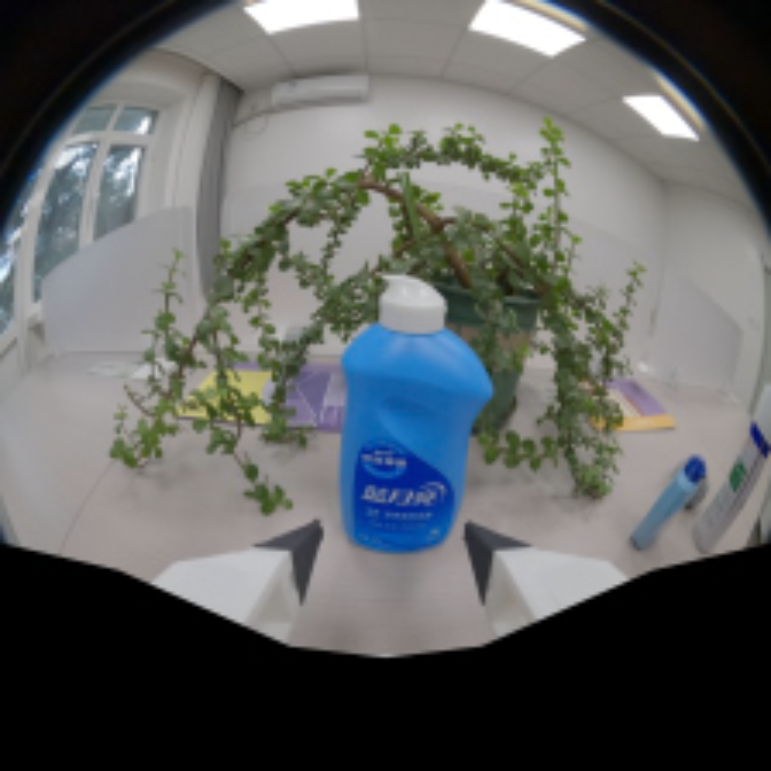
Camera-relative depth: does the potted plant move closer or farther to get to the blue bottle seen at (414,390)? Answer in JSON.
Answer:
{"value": "closer"}
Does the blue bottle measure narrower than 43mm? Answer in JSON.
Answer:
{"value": false}
